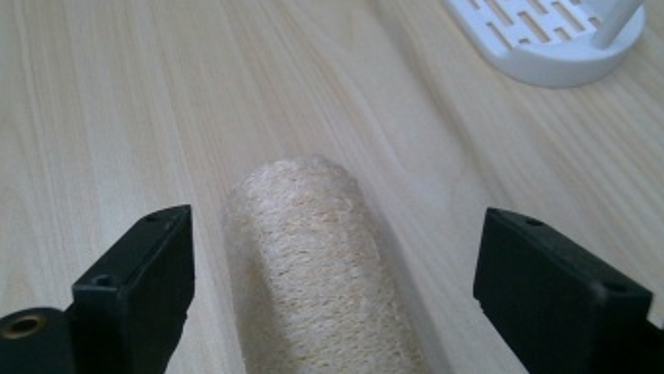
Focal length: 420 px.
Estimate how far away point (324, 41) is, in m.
0.208
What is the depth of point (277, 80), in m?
0.199
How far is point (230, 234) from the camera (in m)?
0.128
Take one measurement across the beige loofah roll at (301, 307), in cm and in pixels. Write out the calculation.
Physical size ≈ 4.4 cm
Edge pixels: (238, 320), (394, 289)
Size in the image = sqrt((394 - 238)^2 + (320 - 289)^2) = 159 px
